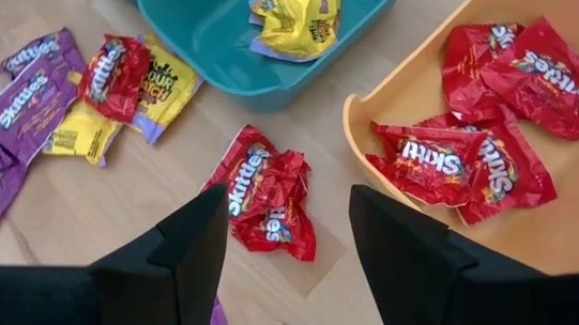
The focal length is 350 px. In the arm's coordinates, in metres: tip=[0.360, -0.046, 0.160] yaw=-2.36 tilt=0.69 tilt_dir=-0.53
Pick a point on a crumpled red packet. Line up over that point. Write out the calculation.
Crumpled red packet: pixel (268, 191)
Spot straight below the gripper: (316, 223)
Gap right in the picture ≈ -0.032 m
Gap up in the picture ≈ 0.022 m
Picture right, in the arm's axes = (cos(yaw), sin(yaw)) = (cos(-2.36), sin(-2.36)) = (-0.710, -0.704)
Picture up, in the arm's axes = (-sin(yaw), cos(yaw)) = (0.704, -0.710)
Move = gap right × picture right + gap up × picture up = -0.032 × (-0.710, -0.704) + 0.022 × (0.704, -0.710) = (0.038, 0.007) m
Goal = tip + move = (0.360, -0.046) + (0.038, 0.007) = (0.398, -0.039) m
Distance to move = √(0.038² + 0.007²) = 0.039 m
Lined up before the move (within 0.02 m)? 0.039 ≥ 0.02, so no
